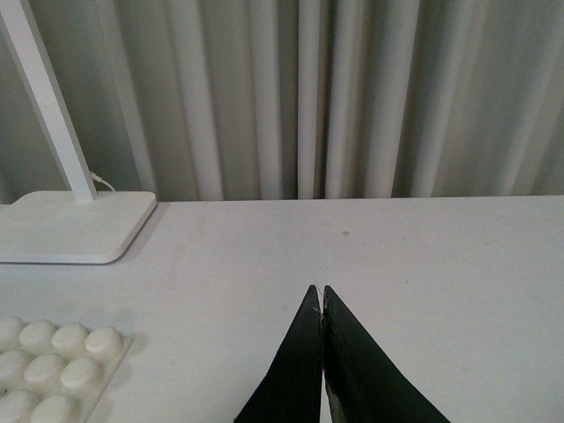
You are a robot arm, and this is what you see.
the point at (x=204, y=264) vs the point at (x=475, y=322) closest = the point at (x=475, y=322)
the point at (x=502, y=318)/the point at (x=437, y=56) farther from lens = the point at (x=437, y=56)
the point at (x=336, y=55) range from camera = 475 mm
